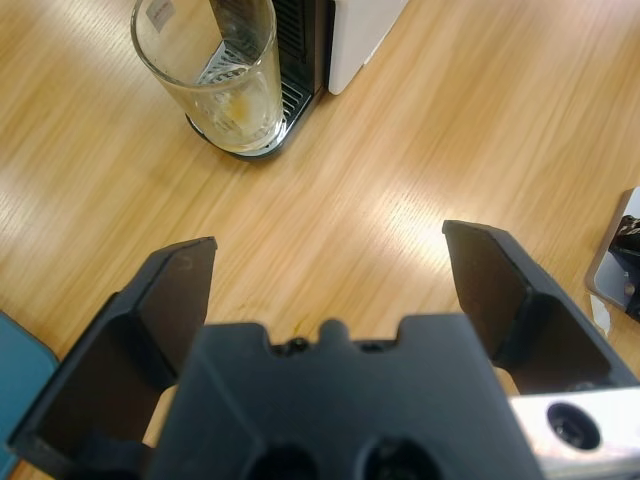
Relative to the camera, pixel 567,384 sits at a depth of 6.7 centimeters.
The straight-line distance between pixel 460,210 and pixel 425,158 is 5.6 centimeters.
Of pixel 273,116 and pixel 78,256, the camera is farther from pixel 78,256.
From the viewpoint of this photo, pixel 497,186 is 26.7 centimeters away.
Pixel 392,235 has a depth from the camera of 25.7 centimeters.
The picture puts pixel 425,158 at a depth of 26.5 centimeters.
